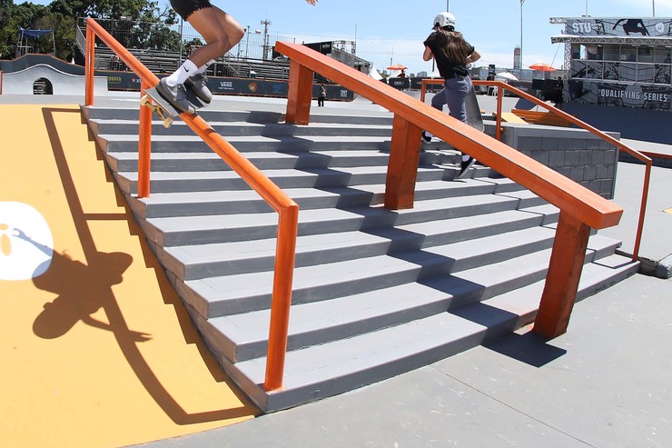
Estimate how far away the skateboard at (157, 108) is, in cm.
417.6
